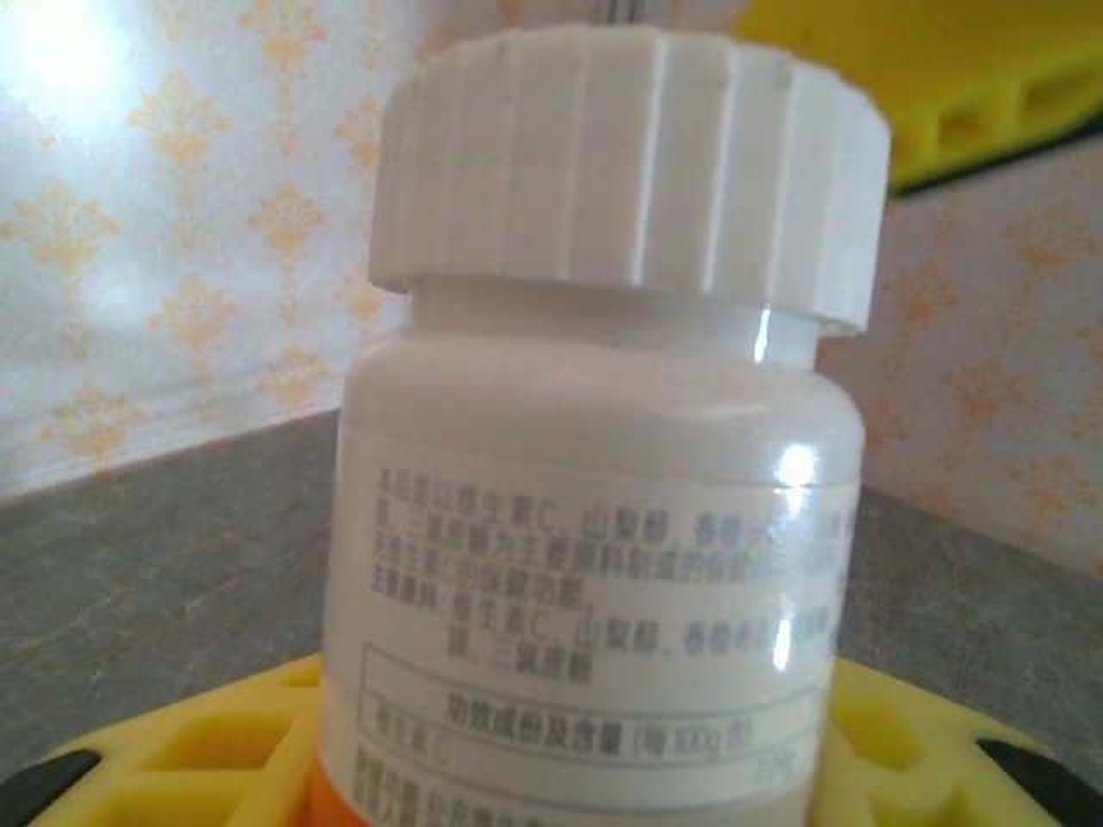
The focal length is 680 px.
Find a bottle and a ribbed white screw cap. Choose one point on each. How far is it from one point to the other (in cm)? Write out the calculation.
Bottle: pixel (598, 457), depth ≈ 4.9 cm
Ribbed white screw cap: pixel (614, 155), depth ≈ 5.0 cm
Gap across the image ≈ 2.2 cm
Depth gap = 5.0 - 4.9 = 0.1 cm
Distance = sqrt(gap across the image^2 + depth gap^2) = sqrt(2.2^2 + 0.1^2) = 2.2 cm
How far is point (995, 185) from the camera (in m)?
0.514
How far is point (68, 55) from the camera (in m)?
0.362
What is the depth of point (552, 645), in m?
0.050
